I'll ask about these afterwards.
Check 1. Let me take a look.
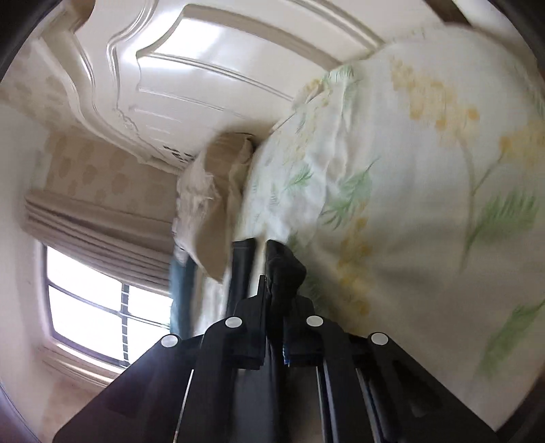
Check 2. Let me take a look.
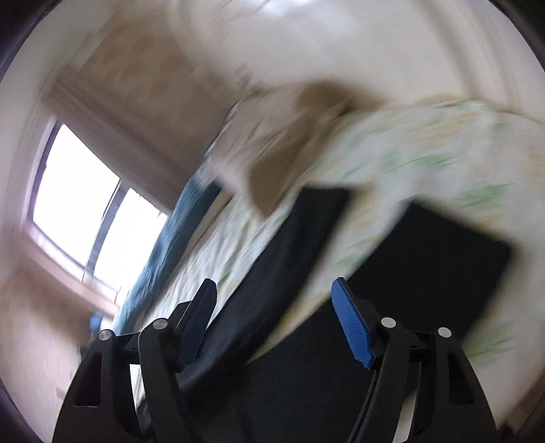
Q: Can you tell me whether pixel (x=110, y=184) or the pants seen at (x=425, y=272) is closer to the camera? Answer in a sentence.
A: Between pixel (x=110, y=184) and the pants seen at (x=425, y=272), the one more in the foreground is the pants seen at (x=425, y=272).
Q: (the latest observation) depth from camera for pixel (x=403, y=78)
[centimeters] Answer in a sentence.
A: Pixel (x=403, y=78) sits 24.8 cm from the camera.
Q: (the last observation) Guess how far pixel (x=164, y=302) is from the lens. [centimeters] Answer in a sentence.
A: The distance between the lens and pixel (x=164, y=302) is 72.0 cm.
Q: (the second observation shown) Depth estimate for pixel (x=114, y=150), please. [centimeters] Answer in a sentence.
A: Pixel (x=114, y=150) is at a depth of 114.0 cm.
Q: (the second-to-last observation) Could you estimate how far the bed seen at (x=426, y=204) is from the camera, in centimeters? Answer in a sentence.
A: The camera sees the bed seen at (x=426, y=204) at a depth of 9.5 cm.
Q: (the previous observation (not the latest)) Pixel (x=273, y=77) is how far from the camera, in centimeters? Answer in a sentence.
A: Pixel (x=273, y=77) is at a depth of 26.3 cm.
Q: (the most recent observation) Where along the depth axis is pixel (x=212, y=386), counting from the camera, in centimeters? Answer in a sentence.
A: From the lens, pixel (x=212, y=386) is about 26.0 cm away.
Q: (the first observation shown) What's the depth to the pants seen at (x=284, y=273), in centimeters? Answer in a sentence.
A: The picture puts the pants seen at (x=284, y=273) at a depth of 9.1 cm.
